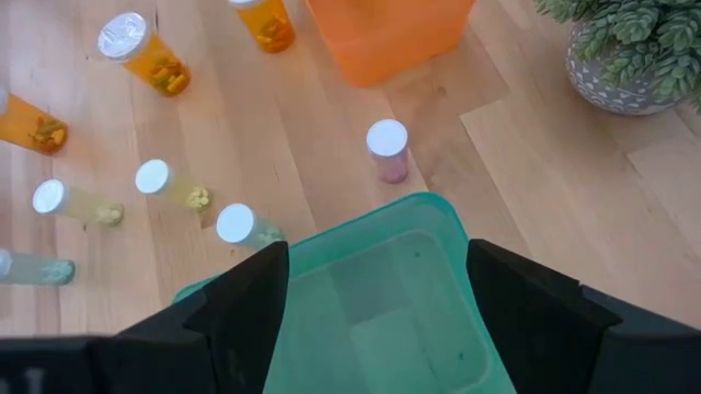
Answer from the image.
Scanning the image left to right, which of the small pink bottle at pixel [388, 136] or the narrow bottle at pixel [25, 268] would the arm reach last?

the small pink bottle

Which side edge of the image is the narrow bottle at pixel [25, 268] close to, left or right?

left

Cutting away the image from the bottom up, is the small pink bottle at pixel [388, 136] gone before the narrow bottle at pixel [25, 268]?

no

